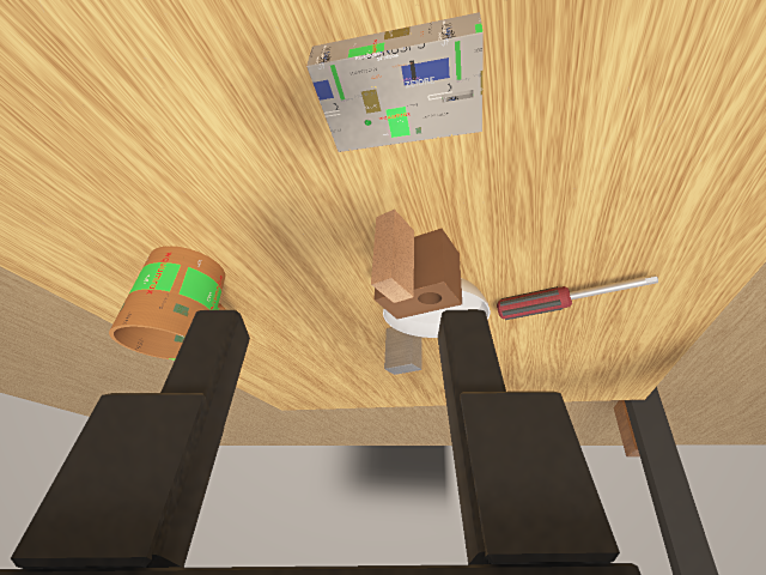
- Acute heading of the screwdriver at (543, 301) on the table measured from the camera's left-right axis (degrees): 30°
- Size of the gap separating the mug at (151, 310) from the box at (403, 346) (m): 0.193 m
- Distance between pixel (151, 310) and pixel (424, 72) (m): 0.306 m
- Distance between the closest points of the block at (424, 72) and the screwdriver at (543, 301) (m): 0.232 m
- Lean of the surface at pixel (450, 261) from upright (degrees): 0°
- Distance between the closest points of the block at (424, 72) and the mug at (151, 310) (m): 0.218 m
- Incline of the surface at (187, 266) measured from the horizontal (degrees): 87°
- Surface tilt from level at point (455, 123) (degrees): 0°
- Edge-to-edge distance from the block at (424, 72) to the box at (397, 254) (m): 0.080 m
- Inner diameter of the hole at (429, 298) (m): 0.021 m
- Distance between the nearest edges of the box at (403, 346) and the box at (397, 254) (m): 0.175 m
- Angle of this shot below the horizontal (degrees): 32°
